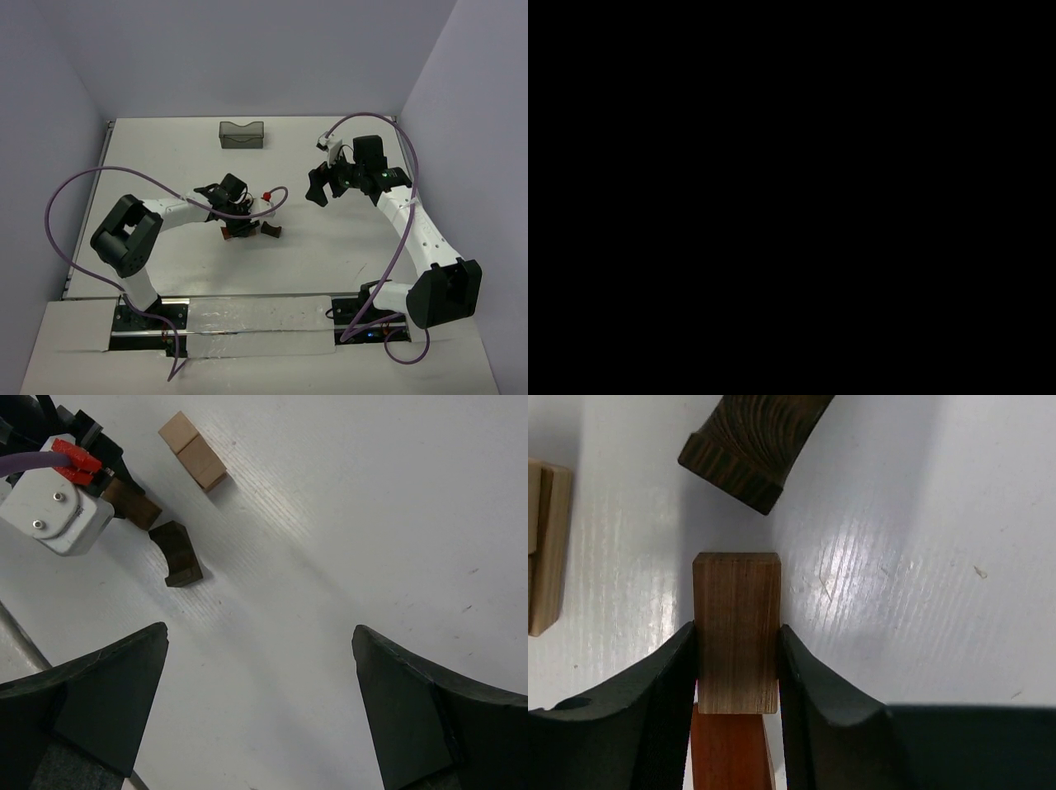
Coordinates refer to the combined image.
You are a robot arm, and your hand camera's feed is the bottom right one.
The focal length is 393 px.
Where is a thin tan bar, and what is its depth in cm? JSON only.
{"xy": [553, 547], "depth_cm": 13.3}
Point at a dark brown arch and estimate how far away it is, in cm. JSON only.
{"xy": [770, 418], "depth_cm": 11.3}
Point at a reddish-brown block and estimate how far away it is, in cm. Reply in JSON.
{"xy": [732, 767], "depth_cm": 14.7}
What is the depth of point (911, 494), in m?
0.137
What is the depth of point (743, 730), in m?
0.152
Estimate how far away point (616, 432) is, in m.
0.131
